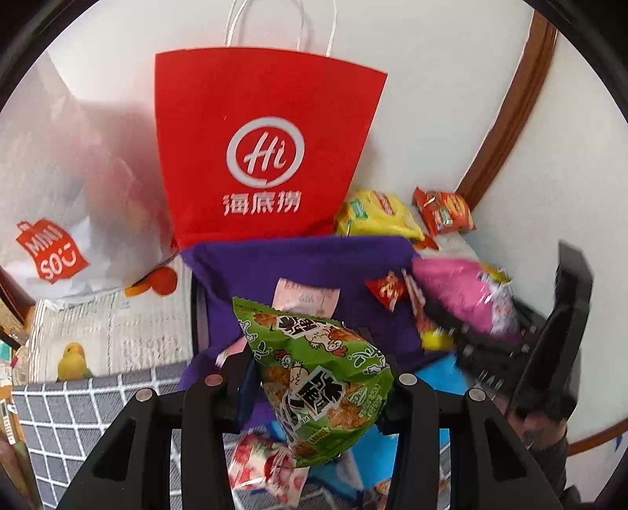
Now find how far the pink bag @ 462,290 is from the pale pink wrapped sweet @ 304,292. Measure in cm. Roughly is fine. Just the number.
18

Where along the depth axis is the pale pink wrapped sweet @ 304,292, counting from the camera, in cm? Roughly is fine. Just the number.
29

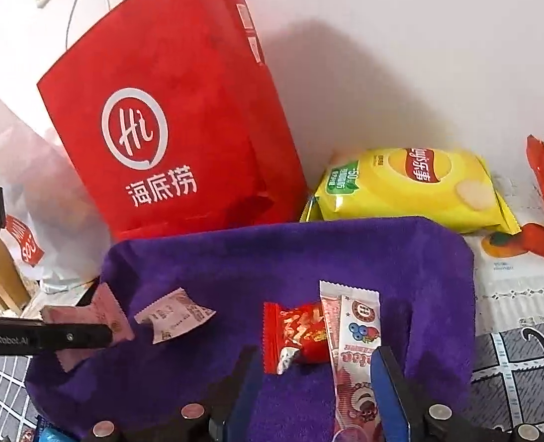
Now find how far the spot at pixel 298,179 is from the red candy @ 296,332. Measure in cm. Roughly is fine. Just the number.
20

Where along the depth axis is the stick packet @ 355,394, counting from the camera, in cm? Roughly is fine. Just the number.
12

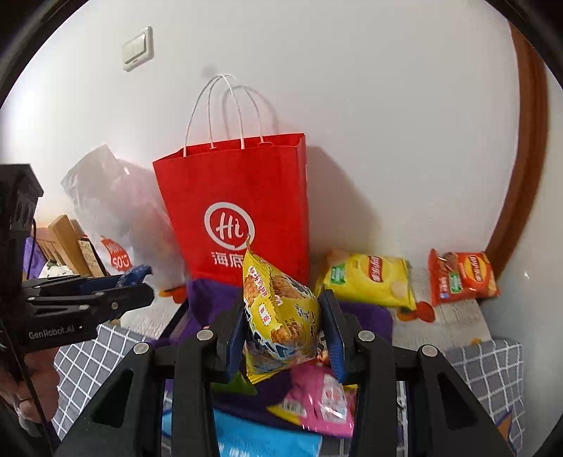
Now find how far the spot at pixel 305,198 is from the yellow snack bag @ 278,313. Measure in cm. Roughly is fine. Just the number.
24

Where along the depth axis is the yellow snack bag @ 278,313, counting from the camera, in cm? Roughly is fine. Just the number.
8

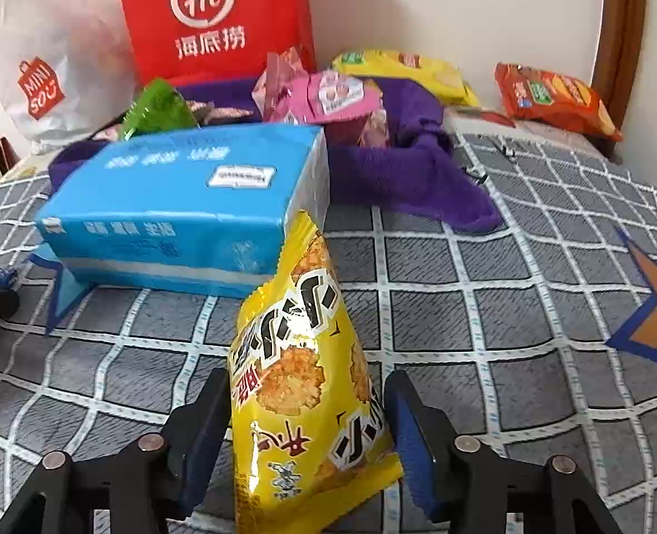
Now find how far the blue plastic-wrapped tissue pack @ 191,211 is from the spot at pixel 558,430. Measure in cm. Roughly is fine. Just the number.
17

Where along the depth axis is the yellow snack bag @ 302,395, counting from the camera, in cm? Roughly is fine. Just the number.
8

